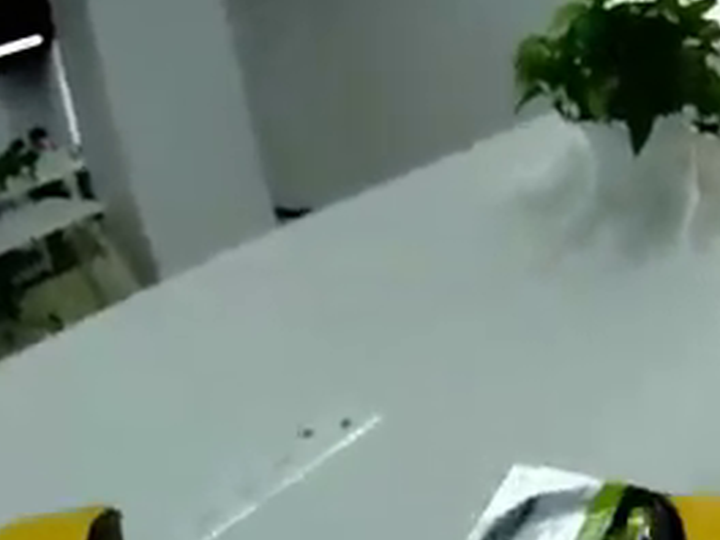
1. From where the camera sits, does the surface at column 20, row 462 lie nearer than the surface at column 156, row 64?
Yes.
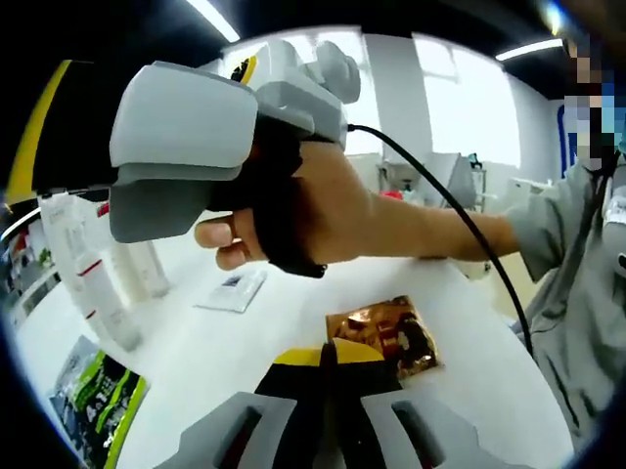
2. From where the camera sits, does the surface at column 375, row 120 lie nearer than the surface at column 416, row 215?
No.
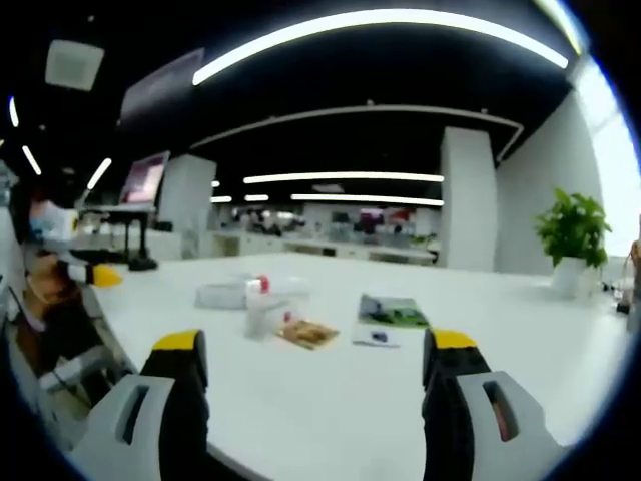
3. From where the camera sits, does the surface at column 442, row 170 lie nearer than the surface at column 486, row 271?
No.
